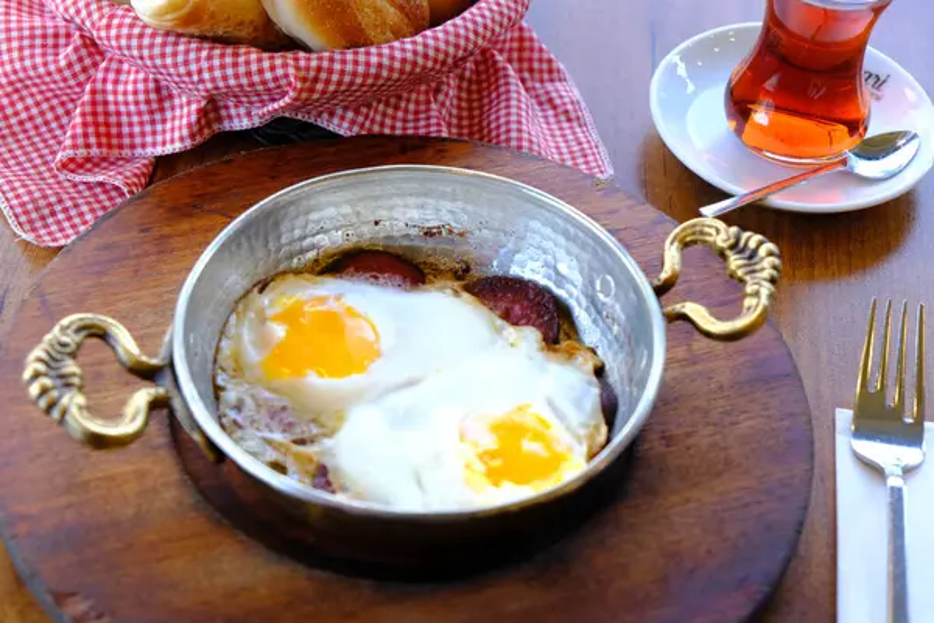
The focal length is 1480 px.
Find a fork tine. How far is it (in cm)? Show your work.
Position in the image: (920, 371)
Edge pixels: (919, 425), (922, 304)
Size in the image = √((922 − 919)² + (425 − 304)²) = 121 px
Actual size ≈ 4.4 cm
Distance = focal length × actual size ÷ size in the image = 1480 × 4.4 ÷ 121 = 53.8 cm
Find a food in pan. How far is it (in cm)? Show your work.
Position in the image: (411, 385)
Edge pixels: (218, 360), (614, 410)
Size in the image = √((614 − 218)² + (410 − 360)²) = 399 px
Actual size ≈ 14.3 cm
Distance = focal length × actual size ÷ size in the image = 1480 × 14.3 ÷ 399 = 53.0 cm
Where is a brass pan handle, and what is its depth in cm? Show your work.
Position in the image: (69, 380)
Edge pixels: (41, 343), (147, 421)
Size in the image = √((147 − 41)² + (421 − 343)²) = 132 px
Actual size ≈ 4.0 cm
Distance = focal length × actual size ÷ size in the image = 1480 × 4.0 ÷ 132 = 44.8 cm
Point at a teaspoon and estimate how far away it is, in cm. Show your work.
Position in the image: (852, 161)
Edge pixels: (701, 212), (920, 142)
Size in the image = √((920 − 701)² + (212 − 142)²) = 230 px
Actual size ≈ 10.0 cm
Distance = focal length × actual size ÷ size in the image = 1480 × 10.0 ÷ 230 = 64.3 cm
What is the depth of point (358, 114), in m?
0.641
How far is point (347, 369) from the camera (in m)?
0.537
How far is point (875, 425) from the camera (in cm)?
54.7
